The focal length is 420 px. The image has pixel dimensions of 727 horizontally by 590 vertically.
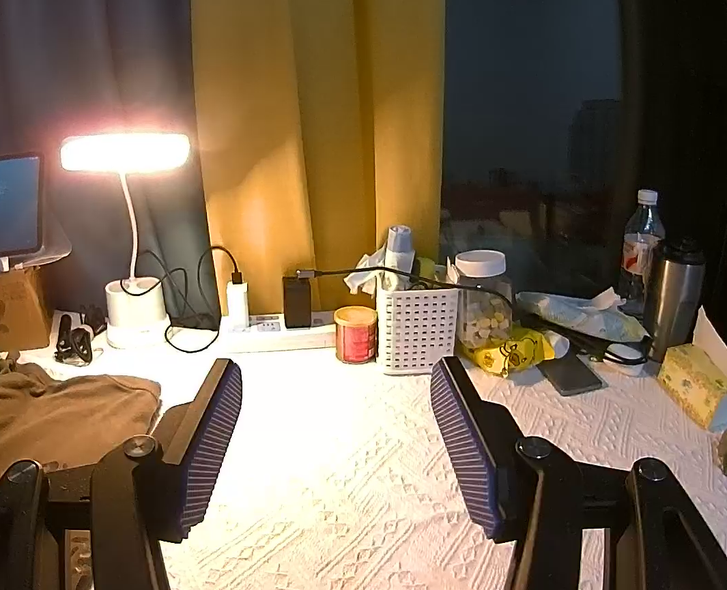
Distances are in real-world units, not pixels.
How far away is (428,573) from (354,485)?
111 millimetres

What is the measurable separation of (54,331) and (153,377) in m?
0.24

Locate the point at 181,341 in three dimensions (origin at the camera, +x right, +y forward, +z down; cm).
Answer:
(-26.8, 58.3, 7.3)

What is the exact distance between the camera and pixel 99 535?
5.1 centimetres

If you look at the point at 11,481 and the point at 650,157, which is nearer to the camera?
the point at 11,481

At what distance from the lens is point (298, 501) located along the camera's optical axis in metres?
0.32

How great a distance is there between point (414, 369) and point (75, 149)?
0.48 meters

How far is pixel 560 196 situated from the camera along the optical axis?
0.81 meters

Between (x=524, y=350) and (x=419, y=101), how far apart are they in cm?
33.5

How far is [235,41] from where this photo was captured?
45.1 cm

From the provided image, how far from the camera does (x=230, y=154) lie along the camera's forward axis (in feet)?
1.74

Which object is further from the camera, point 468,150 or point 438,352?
point 468,150

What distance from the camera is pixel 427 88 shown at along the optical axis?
18.41 inches

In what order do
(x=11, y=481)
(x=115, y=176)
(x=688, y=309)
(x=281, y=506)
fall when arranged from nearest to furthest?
1. (x=11, y=481)
2. (x=281, y=506)
3. (x=688, y=309)
4. (x=115, y=176)

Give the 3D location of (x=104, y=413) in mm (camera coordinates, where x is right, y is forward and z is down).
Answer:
(-268, 369, 131)

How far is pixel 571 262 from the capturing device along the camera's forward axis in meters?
0.82

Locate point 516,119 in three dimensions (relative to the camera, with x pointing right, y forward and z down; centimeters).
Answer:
(30.3, 72.8, -33.3)

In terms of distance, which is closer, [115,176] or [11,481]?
[11,481]

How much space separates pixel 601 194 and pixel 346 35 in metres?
0.68

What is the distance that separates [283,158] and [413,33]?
0.771ft

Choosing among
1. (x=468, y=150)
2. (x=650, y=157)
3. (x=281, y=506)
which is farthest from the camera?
(x=650, y=157)

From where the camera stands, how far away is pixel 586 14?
724 mm

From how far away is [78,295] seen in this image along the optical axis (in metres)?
0.59
